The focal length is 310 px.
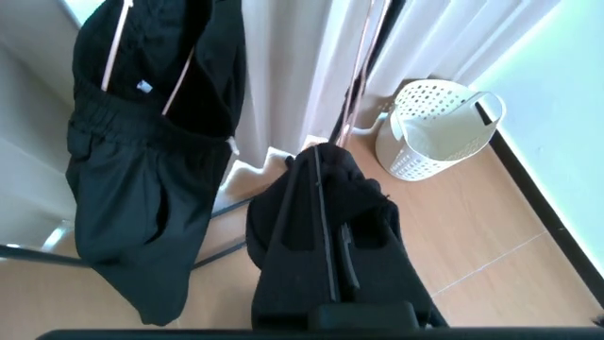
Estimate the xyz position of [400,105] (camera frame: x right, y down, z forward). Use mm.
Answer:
(466, -301, 1427)

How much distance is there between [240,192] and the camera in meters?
1.362

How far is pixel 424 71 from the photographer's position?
1247 millimetres

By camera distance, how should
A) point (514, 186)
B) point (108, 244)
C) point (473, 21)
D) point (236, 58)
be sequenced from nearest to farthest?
point (108, 244)
point (236, 58)
point (473, 21)
point (514, 186)

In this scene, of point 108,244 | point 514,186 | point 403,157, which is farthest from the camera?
point 514,186

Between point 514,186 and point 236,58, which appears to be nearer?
point 236,58

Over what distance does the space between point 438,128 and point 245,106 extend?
1013 millimetres

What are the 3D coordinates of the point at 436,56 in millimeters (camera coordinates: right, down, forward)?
(517, -432, 1161)

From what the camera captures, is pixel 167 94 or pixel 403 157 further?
pixel 403 157

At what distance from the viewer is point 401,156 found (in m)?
1.253

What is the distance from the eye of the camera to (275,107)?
1.076 meters

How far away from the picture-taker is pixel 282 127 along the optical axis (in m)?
1.196

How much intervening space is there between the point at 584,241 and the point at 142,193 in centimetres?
173.4

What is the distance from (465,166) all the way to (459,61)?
1.722ft

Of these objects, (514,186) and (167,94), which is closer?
(167,94)

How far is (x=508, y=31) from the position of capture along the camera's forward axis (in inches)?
47.38

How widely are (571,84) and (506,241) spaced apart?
697mm

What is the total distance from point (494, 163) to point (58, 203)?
6.007ft

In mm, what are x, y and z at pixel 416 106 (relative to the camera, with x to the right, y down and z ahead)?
(545, -300, 1439)

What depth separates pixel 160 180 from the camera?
0.362 m

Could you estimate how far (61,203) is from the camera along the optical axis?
36.74 inches

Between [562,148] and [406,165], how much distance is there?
0.651 metres

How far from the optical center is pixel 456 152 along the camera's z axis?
136.6 centimetres
